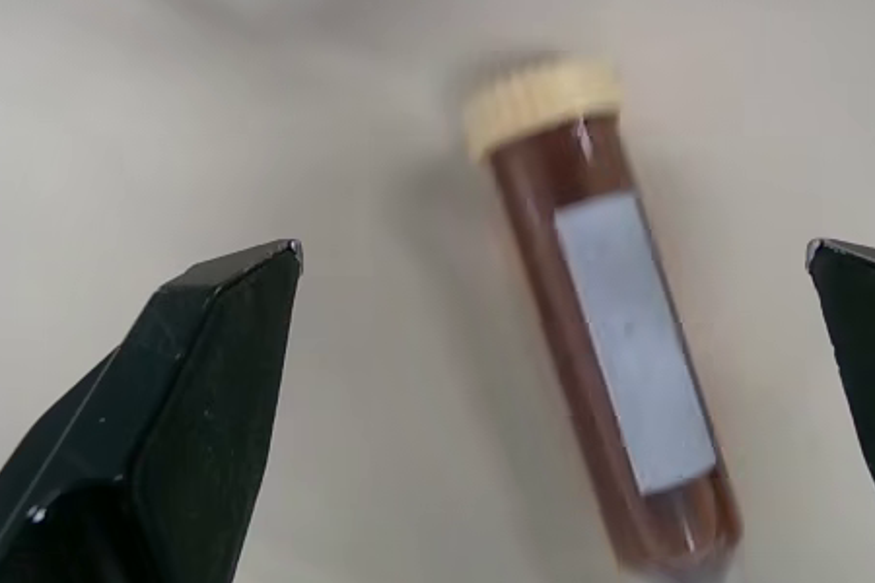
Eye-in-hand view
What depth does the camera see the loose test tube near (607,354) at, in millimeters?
It's roughly 155 mm from the lens.
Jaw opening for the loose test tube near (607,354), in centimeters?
That'd be about 2.6 cm.
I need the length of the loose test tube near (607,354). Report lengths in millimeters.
That's around 106 mm.
